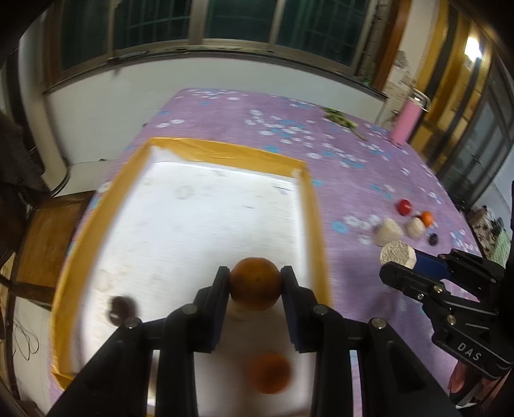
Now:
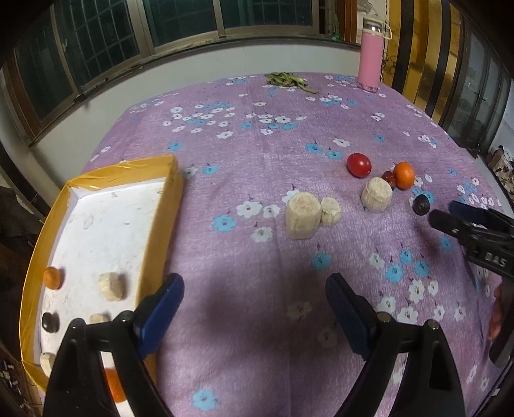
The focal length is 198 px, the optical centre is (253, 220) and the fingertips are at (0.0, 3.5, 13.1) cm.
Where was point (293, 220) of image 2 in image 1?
[388, 234]
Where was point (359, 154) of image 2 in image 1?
[406, 200]
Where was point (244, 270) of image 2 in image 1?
[360, 261]
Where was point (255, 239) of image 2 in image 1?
[361, 241]
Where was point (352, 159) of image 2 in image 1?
[402, 203]
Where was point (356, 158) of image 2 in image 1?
[404, 203]
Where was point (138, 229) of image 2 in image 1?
[266, 216]
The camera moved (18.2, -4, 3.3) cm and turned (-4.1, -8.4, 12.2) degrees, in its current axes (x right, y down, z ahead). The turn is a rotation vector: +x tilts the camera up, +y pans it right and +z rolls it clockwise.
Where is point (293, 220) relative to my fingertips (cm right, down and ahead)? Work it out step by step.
Same point in image 1: (388, 234)
Lens distortion: too large to triangulate
Depth ≈ 16.6 cm
Right of the camera = (x − centre x) × depth ÷ focal length = (293 − 253) × 16.6 ÷ 198 = 3.4 cm
Down from the camera = (y − centre y) × depth ÷ focal length = (220 − 220) × 16.6 ÷ 198 = 0.0 cm
From the fingertips = (right, down, depth) − fingertips = (3.4, 0.0, 16.6) − (0.0, 3.5, 13.1) = (3.4, -3.5, 3.5) cm
Between the fingers? no
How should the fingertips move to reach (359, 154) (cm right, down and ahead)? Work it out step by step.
Same point in image 1: (406, 200)
Lens distortion: too large to triangulate
Depth ≈ 20.4 cm
Right of the camera ≈ 12.8 cm
Down from the camera ≈ -7.9 cm
From the fingertips = (right, down, depth) − fingertips = (12.8, -7.9, 20.4) − (0.0, 3.5, 13.1) = (12.8, -11.4, 7.3) cm
Between the fingers? no
